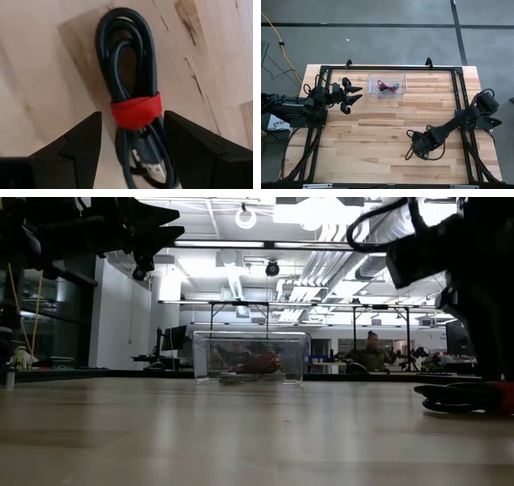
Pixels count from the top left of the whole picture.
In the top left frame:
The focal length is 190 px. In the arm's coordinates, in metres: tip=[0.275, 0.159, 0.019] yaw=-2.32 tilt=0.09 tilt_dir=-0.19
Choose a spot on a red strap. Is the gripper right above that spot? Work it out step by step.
Red strap: at (136, 112)
Where the gripper would land: (135, 115)
Gap right in the image ≈ 0.000 m
Gap up in the image ≈ 0.001 m
Image right, in the arm's axes = (cos(yaw), sin(yaw)) = (cos(-2.32), sin(-2.32)) = (-0.681, -0.732)
Image up, in the arm's axes = (-sin(yaw), cos(yaw)) = (0.732, -0.681)
Move = gap right × image right + gap up × image up = 0.000 × (-0.681, -0.732) + 0.001 × (0.732, -0.681) = (0.001, -0.001) m
Target = tip + move = (0.275, 0.159) + (0.001, -0.001) = (0.276, 0.158) m
Distance to move = √(0.001² + (-0.001)²) = 0.001 m
Lined up (within 0.02 m)? 0.001 < 0.02, so yes
